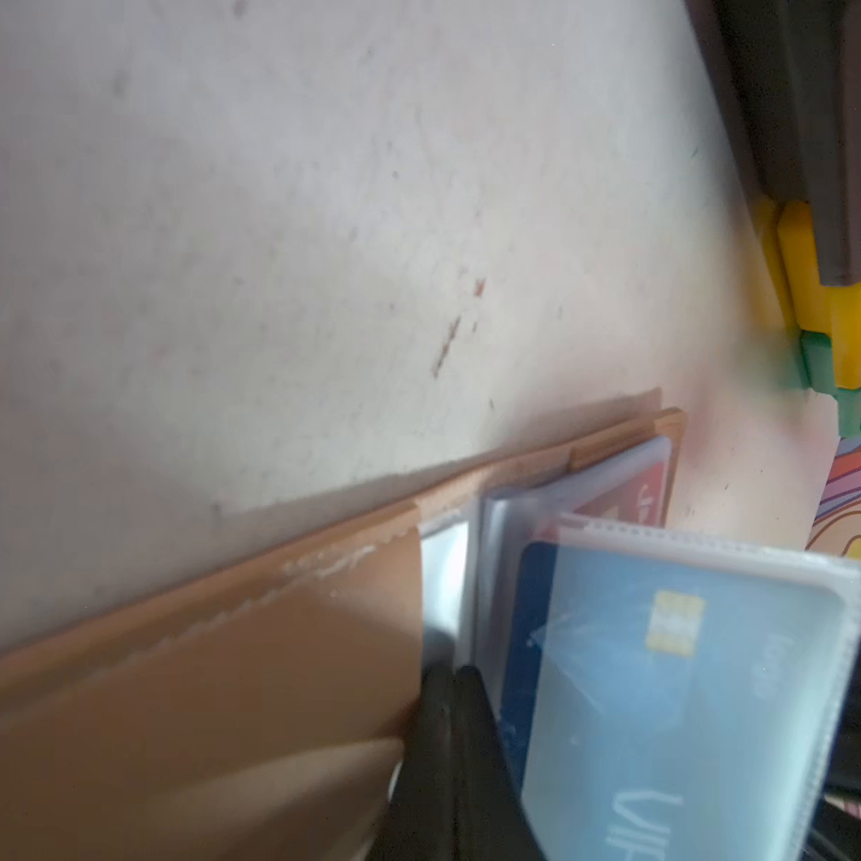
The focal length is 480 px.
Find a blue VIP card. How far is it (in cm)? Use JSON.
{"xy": [677, 674], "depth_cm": 8.6}
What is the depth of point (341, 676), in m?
0.073
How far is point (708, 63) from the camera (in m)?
0.116
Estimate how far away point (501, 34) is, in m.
0.068
